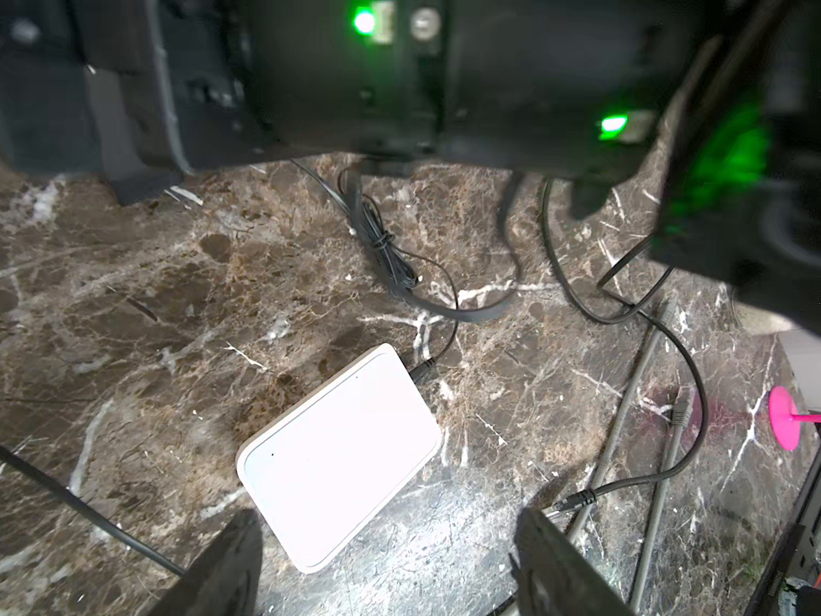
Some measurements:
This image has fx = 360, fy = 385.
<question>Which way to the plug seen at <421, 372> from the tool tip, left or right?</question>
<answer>right</answer>
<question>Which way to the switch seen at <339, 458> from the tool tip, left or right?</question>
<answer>left</answer>
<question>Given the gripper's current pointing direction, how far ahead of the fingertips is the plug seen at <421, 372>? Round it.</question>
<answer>14 cm</answer>
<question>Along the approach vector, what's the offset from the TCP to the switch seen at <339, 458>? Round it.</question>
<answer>9 cm</answer>
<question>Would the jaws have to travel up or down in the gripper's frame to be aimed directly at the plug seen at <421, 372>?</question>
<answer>down</answer>
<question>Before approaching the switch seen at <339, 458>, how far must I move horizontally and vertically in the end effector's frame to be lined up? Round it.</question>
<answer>3 cm left, then 6 cm down</answer>
